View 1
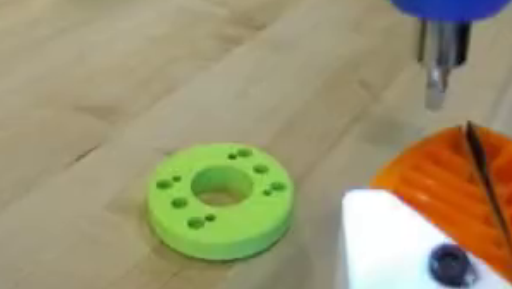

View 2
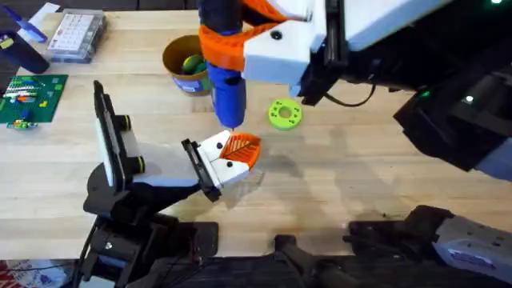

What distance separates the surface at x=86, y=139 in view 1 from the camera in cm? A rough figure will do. 44 cm
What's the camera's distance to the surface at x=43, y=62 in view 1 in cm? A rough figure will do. 51 cm
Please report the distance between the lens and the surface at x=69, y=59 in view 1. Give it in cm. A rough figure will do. 52 cm
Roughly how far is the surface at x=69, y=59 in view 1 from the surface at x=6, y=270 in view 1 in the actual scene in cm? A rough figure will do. 21 cm
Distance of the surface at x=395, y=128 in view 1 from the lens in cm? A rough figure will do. 46 cm
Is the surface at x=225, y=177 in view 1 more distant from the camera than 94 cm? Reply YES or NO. NO
